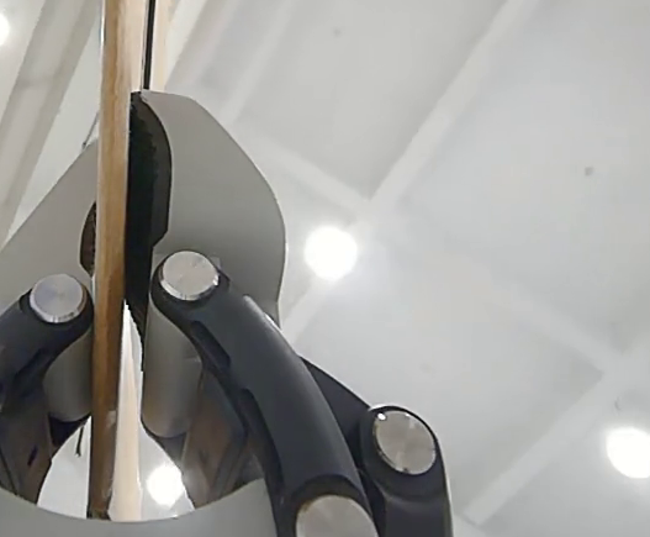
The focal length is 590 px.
The surface at (x=210, y=300) and the surface at (x=292, y=82) differ in depth, and the closer of them is the surface at (x=210, y=300).
Behind the surface at (x=20, y=326), at a greater camera distance, sits the surface at (x=547, y=114), by 3.36 metres.
The camera is separated from the surface at (x=514, y=151) by 3.56 metres.
The distance between the lens and the surface at (x=401, y=145) is 3.71 metres.
The vector from the surface at (x=401, y=145) to the surface at (x=547, y=114) has a length of 0.78 metres.
From where the picture was taken, the surface at (x=456, y=246) is about 3.88 metres away.
Going straight from the surface at (x=292, y=82) to the surface at (x=456, y=246) covers 1.38 metres.
The distance of the surface at (x=514, y=151) from the surface at (x=210, y=300) is about 3.68 metres.
